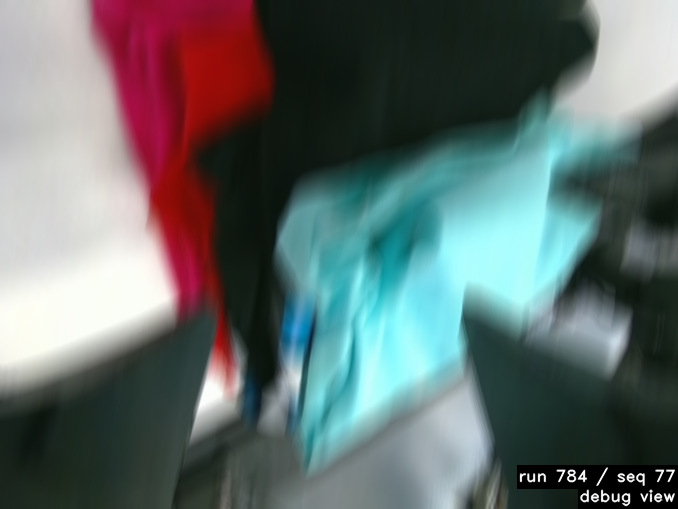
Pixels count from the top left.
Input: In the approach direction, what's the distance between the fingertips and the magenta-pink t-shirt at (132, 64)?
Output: Around 8.2 centimeters to go.
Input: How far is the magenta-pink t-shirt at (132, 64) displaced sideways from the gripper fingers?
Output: I'd say 8.2 centimeters to the left.
